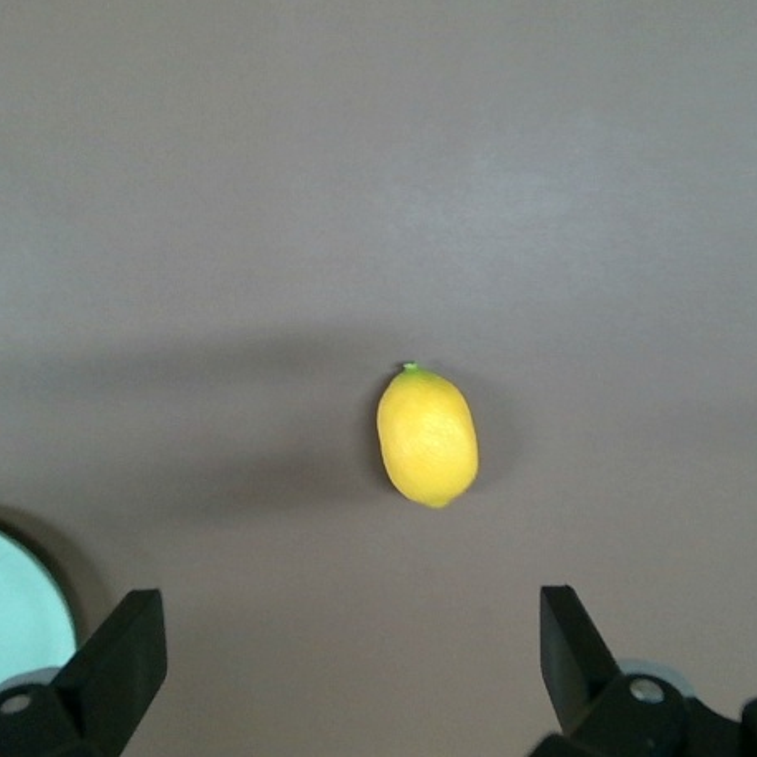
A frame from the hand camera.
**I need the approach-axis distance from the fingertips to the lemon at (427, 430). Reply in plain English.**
20 centimetres in the pointing direction.

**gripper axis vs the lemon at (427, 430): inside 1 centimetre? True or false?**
False

